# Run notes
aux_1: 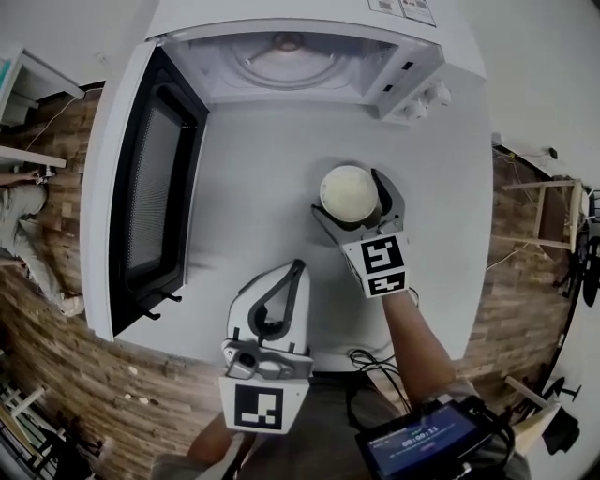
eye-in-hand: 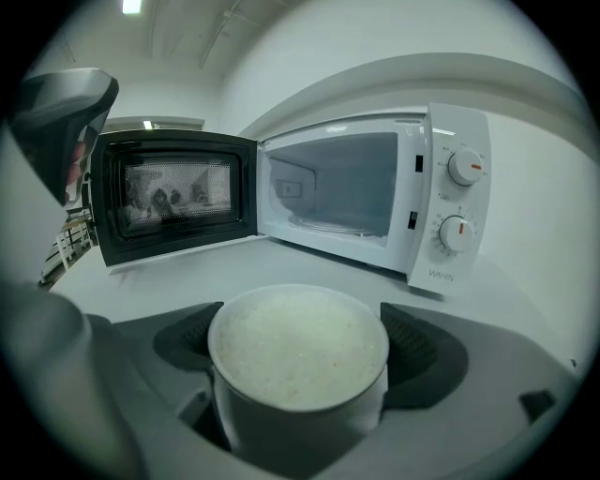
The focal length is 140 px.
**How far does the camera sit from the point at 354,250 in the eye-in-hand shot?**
roughly 22.8cm

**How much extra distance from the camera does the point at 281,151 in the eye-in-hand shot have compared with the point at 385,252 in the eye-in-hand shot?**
roughly 9.3cm

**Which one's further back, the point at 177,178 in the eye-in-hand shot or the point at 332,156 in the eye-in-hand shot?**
the point at 332,156 in the eye-in-hand shot

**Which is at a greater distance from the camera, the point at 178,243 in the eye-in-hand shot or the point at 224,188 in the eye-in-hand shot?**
the point at 224,188 in the eye-in-hand shot

